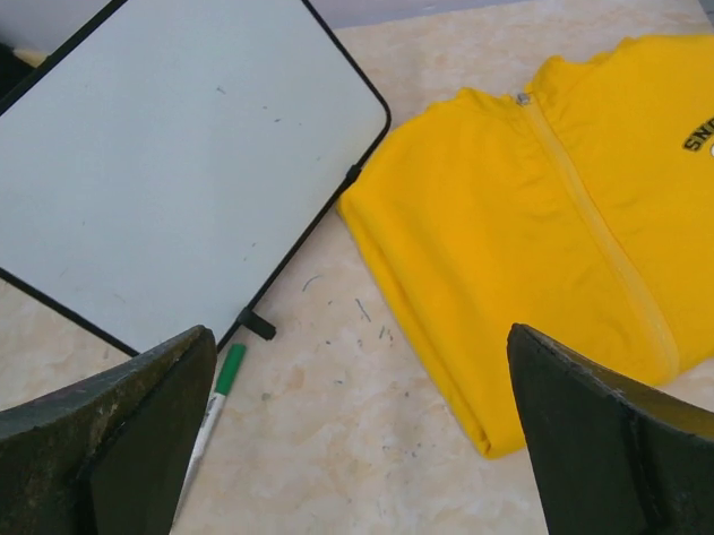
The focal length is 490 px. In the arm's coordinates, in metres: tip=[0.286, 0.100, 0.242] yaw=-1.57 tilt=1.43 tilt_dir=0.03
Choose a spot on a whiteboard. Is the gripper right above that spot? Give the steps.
Whiteboard: at (136, 192)
Spot straight below the gripper: (420, 466)
Gap right in the image ~ -0.178 m
Gap up in the image ~ 0.159 m
Image right, in the arm's axes = (cos(yaw), sin(yaw)) = (cos(-1.57), sin(-1.57)) = (0.001, -1.000)
Image up, in the arm's axes = (-sin(yaw), cos(yaw)) = (1.000, 0.001)
Move = gap right * image right + gap up * image up = -0.178 * (0.001, -1.000) + 0.159 * (1.000, 0.001) = (0.159, 0.178) m
Goal = tip + move = (0.286, 0.100) + (0.159, 0.178) = (0.445, 0.278) m
Distance to move = sqrt(0.159**2 + 0.178**2) = 0.239 m
Lined up (within 0.02 m)? 0.239 >= 0.02, so no
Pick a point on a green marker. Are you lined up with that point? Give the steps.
Green marker: at (235, 353)
Spot straight below the gripper: (420, 466)
Gap right in the image ~ -0.144 m
Gap up in the image ~ 0.088 m
Image right, in the arm's axes = (cos(yaw), sin(yaw)) = (cos(-1.57), sin(-1.57)) = (0.001, -1.000)
Image up, in the arm's axes = (-sin(yaw), cos(yaw)) = (1.000, 0.001)
Move = gap right * image right + gap up * image up = -0.144 * (0.001, -1.000) + 0.088 * (1.000, 0.001) = (0.088, 0.144) m
Goal = tip + move = (0.286, 0.100) + (0.088, 0.144) = (0.374, 0.244) m
Distance to move = sqrt(0.088**2 + 0.144**2) = 0.169 m
Lined up (within 0.02 m)? 0.169 >= 0.02, so no
